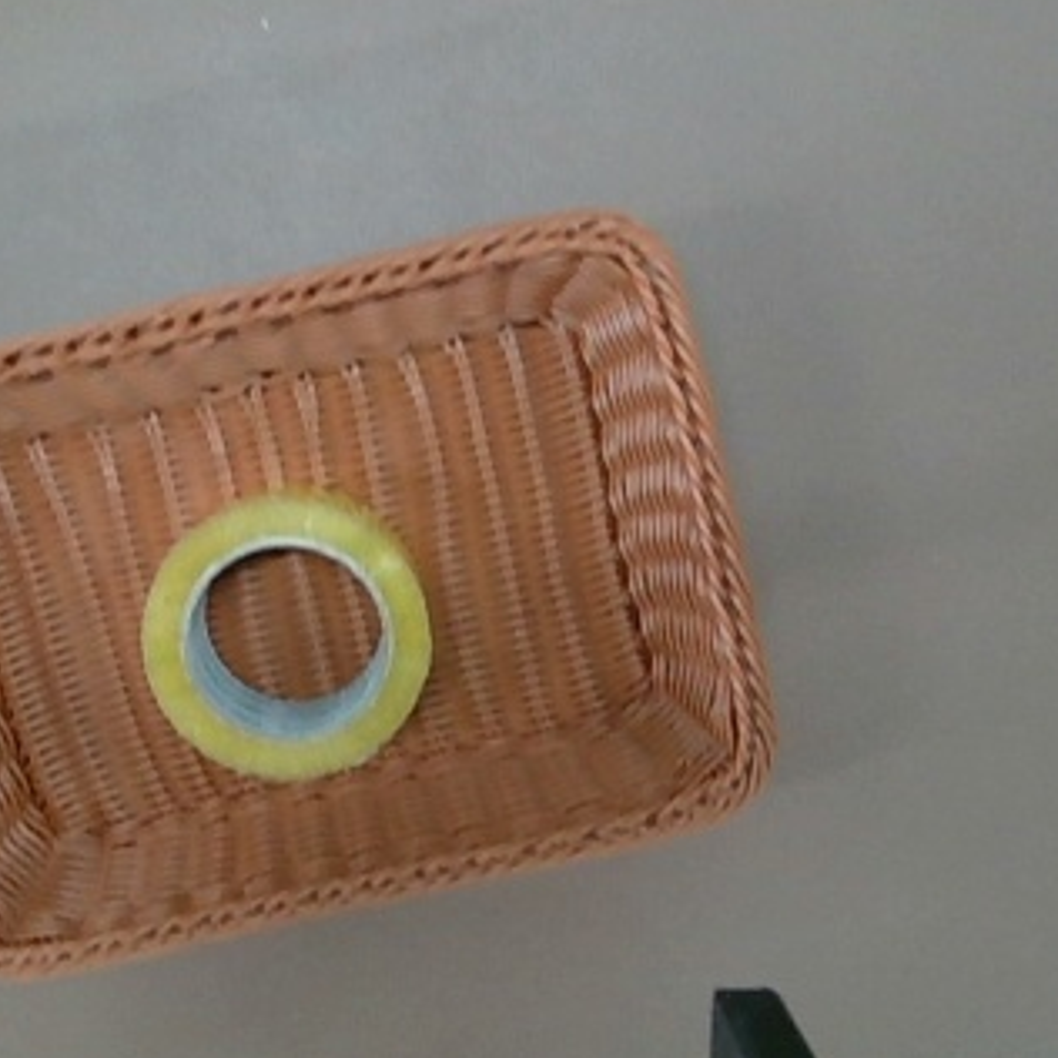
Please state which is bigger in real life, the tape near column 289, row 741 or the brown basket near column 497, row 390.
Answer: the brown basket
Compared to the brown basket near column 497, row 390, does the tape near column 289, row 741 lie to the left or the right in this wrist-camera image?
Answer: left
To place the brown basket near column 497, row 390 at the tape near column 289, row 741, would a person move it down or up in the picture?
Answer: down
